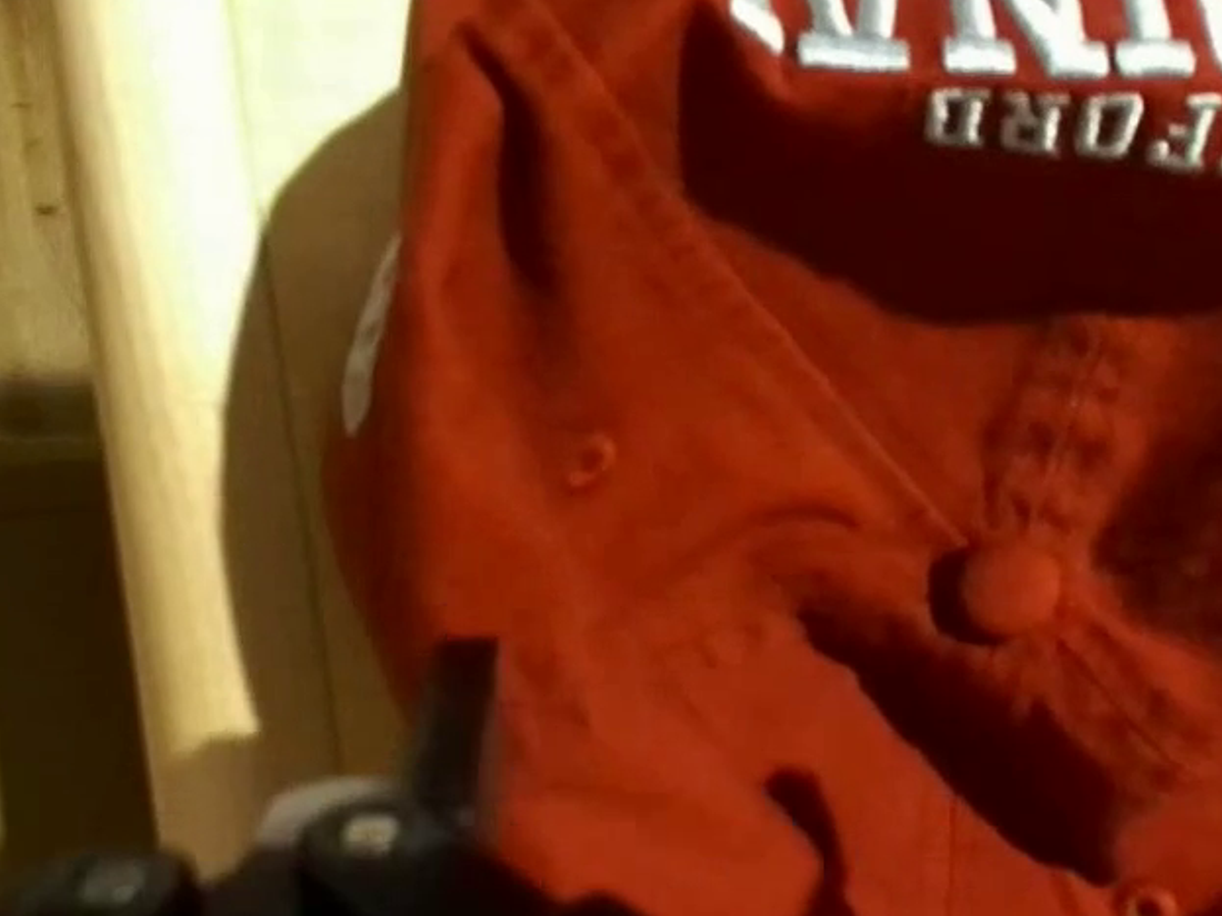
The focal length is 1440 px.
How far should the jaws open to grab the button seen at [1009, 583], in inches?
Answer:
Approximately 0.6 inches.
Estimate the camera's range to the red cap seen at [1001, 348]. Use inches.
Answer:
8.2 inches, roughly.
